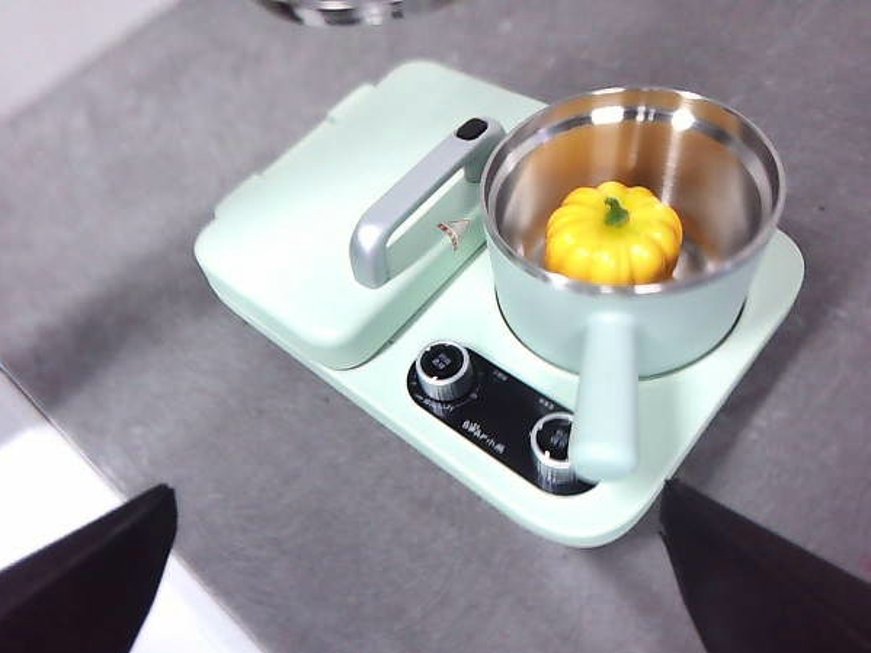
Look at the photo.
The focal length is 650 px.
distance left right from fingers to the open pot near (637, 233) in cm? Format: JSON Positive means right.
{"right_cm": 12.5}
